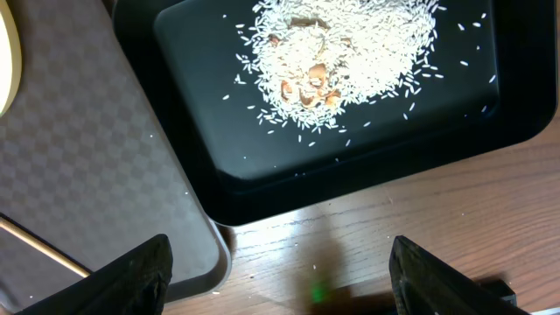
- How big is the gap between the gripper tips and the chopstick at (x=26, y=235)?
- 0.331 m
